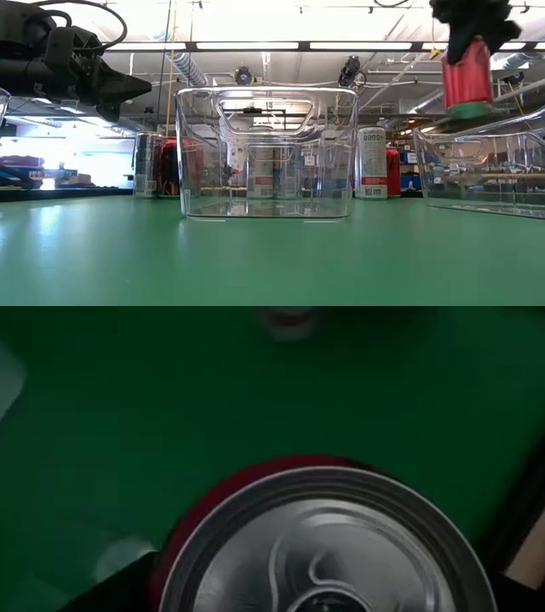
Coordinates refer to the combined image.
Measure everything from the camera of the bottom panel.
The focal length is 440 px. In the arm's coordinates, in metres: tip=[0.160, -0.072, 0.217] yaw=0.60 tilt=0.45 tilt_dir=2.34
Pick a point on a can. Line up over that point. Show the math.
Can: pixel (327, 606)
Going straight down, the gripper lands at: (293, 566)
Error right in the image ≈ 0.005 m
Error up in the image ≈ -0.002 m
Image right, in the arm's axes = (cos(yaw), sin(yaw)) = (cos(0.60), sin(0.60)) = (0.825, 0.565)
Image up, in the arm's axes = (-sin(yaw), cos(yaw)) = (-0.565, 0.825)
Move = error right × image right + error up × image up = 0.005 × (0.825, 0.565) + (-0.002) × (-0.565, 0.825) = (0.005, 0.001) m
Target = tip + move = (0.160, -0.072) + (0.005, 0.001) = (0.165, -0.071) m
Distance to move = √(0.005² + 0.001²) = 0.005 m
Lined up before the move (within 0.02 m)? 0.005 < 0.02, so yes
